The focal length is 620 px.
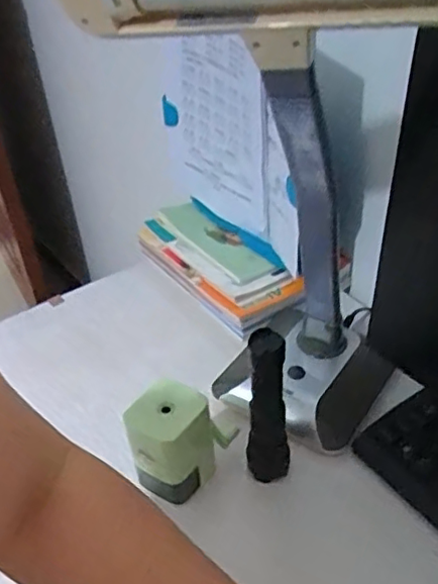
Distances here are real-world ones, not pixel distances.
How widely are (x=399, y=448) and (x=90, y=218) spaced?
1198mm

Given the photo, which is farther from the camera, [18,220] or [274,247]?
[18,220]

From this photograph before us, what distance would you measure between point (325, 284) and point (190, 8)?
12.15 inches

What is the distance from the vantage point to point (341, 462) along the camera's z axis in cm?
62.5

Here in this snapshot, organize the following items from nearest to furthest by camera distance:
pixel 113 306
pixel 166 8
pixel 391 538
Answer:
pixel 166 8
pixel 391 538
pixel 113 306

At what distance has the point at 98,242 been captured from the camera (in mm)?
1682

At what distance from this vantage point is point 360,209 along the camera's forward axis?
2.419ft

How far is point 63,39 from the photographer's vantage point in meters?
1.259

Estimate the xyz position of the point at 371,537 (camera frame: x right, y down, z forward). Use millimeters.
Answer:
(142, 227, 563)

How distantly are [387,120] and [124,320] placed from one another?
0.419 m

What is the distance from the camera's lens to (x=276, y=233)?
79.1 cm

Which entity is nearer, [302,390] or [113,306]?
[302,390]

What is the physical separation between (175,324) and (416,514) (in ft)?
1.250

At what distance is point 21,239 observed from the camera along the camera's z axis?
1522 mm

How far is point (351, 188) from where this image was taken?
728mm

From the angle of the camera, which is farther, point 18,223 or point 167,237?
point 18,223

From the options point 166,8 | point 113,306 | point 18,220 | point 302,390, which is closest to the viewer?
point 166,8

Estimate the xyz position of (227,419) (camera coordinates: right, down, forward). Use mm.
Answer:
(9, 138, 665)

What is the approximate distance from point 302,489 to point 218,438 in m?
0.097

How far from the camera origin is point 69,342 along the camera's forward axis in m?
0.772

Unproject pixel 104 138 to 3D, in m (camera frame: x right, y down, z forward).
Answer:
(-0.226, -0.302, 1.271)

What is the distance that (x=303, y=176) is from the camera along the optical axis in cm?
53.7

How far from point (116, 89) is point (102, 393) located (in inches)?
22.76
